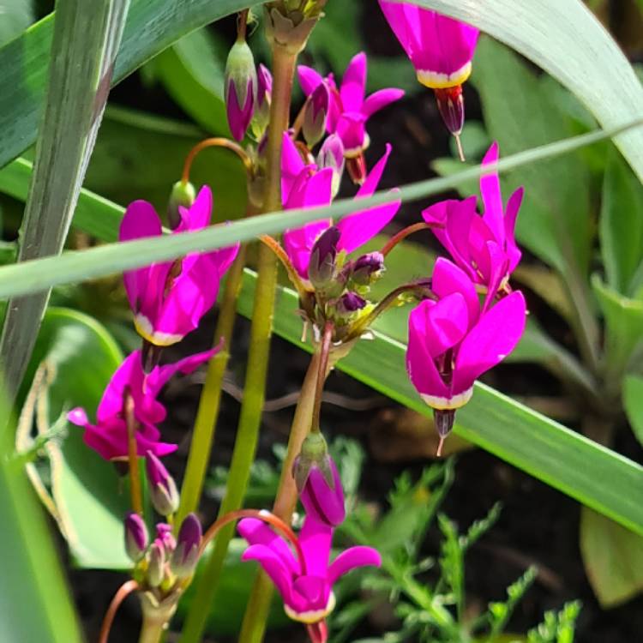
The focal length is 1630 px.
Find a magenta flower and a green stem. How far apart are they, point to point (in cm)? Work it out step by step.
Magenta flower: at (177, 279), depth ≈ 19.4 cm
Green stem: at (212, 395), depth ≈ 21.9 cm
Gap across the image ≈ 1.5 cm
Depth gap = 21.9 − 19.4 = 2.5 cm
Distance = √(gap across the image² + depth gap²) = √(1.5² + 2.5²) = 2.9 cm
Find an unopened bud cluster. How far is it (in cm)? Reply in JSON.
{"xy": [164, 546], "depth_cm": 19.7}
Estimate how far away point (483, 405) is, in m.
0.215
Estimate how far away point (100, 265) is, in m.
0.129
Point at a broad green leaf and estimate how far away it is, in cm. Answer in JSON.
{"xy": [79, 462], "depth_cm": 26.0}
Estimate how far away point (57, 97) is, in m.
0.163
